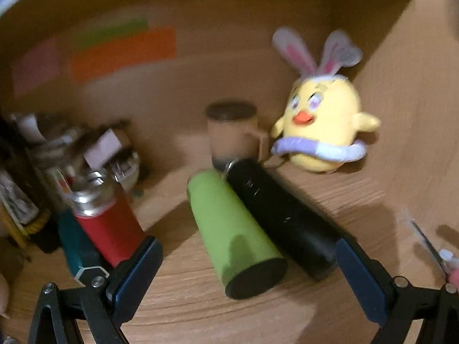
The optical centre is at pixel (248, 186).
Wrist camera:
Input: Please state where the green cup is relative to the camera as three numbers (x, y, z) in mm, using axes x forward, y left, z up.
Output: (162, 1, -72)
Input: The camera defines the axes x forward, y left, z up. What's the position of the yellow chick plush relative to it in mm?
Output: (308, -112, 86)
